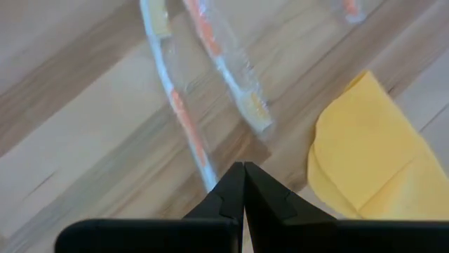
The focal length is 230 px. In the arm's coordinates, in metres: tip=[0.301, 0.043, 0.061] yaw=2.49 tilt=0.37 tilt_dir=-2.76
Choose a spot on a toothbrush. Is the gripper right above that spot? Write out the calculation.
Toothbrush: at (158, 31)
Spot straight below the gripper: (221, 149)
Error right in the picture ≈ -0.047 m
Error up in the picture ≈ 0.088 m
Picture right, in the arm's axes = (cos(yaw), sin(yaw)) = (cos(2.49), sin(2.49)) = (-0.795, 0.606)
Picture up, in the arm's axes = (-sin(yaw), cos(yaw)) = (-0.606, -0.795)
Move = error right * picture right + error up * picture up = -0.047 * (-0.795, 0.606) + 0.088 * (-0.606, -0.795) = (-0.016, -0.098) m
Target = tip + move = (0.301, 0.043) + (-0.016, -0.098) = (0.285, -0.055) m
Length of the move = sqrt((-0.016)^2 + (-0.098)^2) = 0.099 m
Lined up (within 0.02 m)? 0.099 >= 0.02, so no
